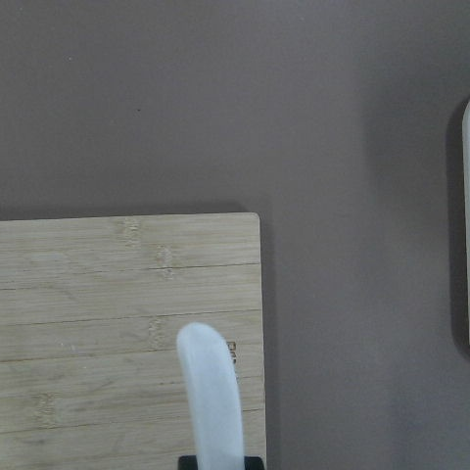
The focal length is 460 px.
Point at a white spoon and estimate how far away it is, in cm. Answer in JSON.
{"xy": [202, 348], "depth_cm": 15.4}
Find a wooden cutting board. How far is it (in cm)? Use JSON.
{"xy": [25, 333], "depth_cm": 28.2}
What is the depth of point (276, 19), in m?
0.306
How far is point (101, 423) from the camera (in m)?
0.291
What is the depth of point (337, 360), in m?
0.324
